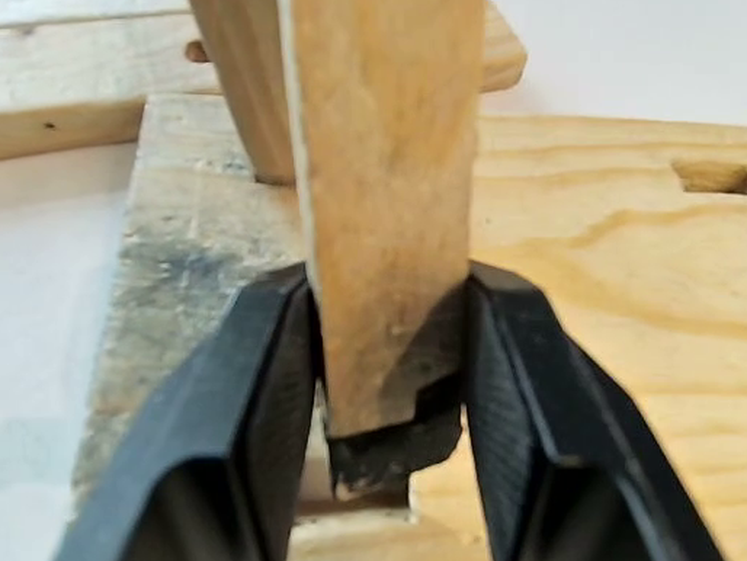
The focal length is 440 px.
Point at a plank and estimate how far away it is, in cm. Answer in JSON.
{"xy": [384, 58], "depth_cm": 6.6}
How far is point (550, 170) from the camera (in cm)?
14.0
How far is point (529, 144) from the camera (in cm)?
14.4
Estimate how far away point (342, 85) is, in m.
0.066
